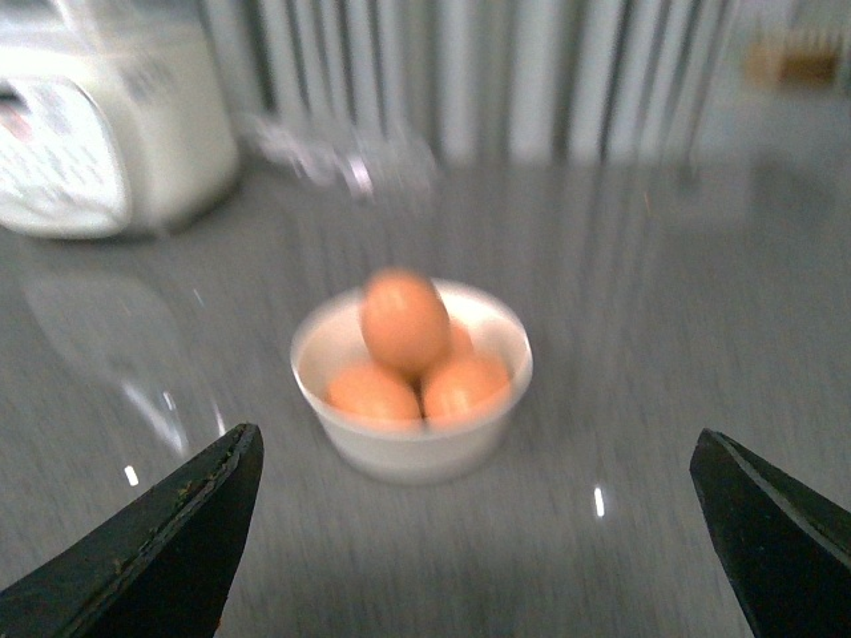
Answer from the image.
### Which direction would be a mistaken instruction for sliding from the white appliance at pixel 120,145 over to the egg at pixel 403,311 in this image, right or left?
Left.

### To swap the places of the white appliance at pixel 120,145 and the egg at pixel 403,311, which way in the image must the egg at pixel 403,311 move, right or left?
Left.

